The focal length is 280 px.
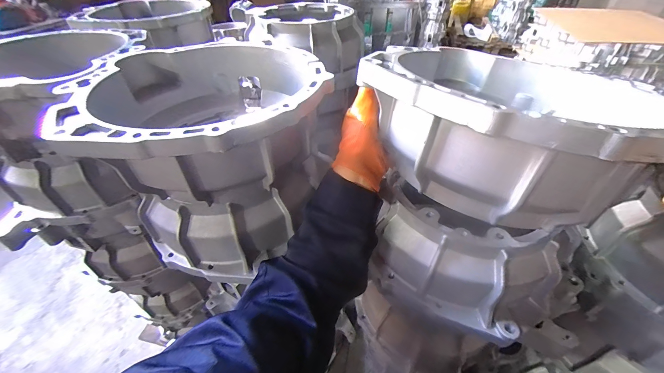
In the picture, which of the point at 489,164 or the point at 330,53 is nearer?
the point at 489,164

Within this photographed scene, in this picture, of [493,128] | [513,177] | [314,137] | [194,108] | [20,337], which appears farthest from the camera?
[20,337]

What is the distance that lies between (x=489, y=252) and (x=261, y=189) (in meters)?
0.30

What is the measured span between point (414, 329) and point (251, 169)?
16.77 inches

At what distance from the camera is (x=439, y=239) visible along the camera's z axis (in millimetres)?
347

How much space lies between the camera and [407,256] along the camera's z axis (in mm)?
378

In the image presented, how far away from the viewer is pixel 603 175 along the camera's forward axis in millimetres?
225

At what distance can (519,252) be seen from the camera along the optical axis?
1.083ft

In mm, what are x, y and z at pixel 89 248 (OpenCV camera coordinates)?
(-553, 143, 637)

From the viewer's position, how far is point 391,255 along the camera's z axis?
1.327 ft

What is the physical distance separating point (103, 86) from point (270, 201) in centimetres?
28.9

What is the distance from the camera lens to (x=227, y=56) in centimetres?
51.6

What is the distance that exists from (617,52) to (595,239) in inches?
93.48

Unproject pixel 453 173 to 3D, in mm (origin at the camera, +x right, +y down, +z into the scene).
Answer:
(124, -13, 286)

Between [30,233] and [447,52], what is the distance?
84.5 centimetres

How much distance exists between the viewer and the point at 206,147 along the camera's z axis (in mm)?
280

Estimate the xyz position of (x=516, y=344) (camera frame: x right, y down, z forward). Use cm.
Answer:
(36.4, 31.4, 55.3)

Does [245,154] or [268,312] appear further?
[245,154]

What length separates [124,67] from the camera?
461 mm

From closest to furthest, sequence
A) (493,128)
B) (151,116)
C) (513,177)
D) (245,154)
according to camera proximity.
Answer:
(493,128) < (513,177) < (245,154) < (151,116)

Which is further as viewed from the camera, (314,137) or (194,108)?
(314,137)

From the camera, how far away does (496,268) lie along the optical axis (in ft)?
1.08

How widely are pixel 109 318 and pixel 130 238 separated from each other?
1.32 m
